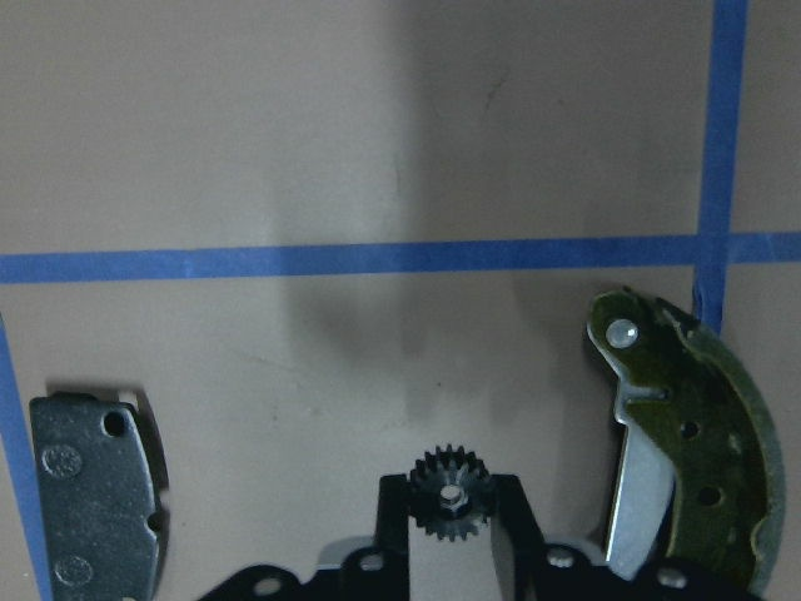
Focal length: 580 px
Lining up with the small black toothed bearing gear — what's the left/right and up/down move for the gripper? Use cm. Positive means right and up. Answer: 0.1, 0.9
